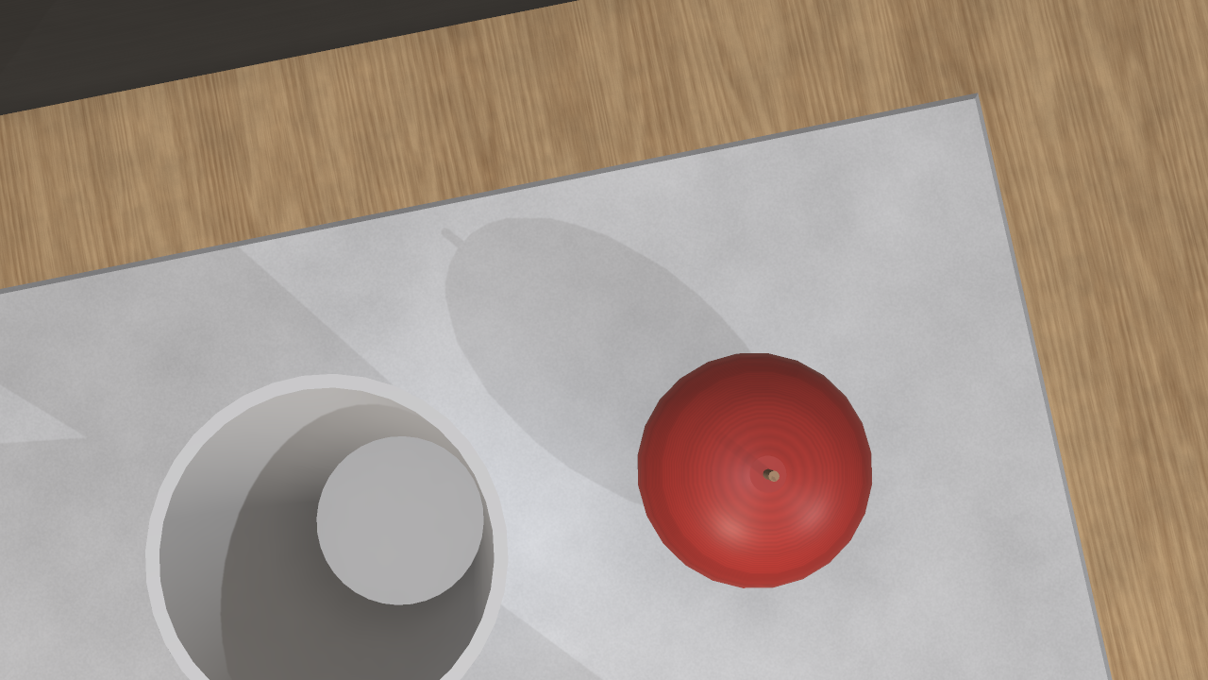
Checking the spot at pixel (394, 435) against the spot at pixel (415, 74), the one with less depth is the spot at pixel (394, 435).
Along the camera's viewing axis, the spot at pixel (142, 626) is 33.6 cm out.
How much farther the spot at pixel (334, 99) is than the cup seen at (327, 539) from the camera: 85.3 cm.
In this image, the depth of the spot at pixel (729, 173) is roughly 34.4 cm.
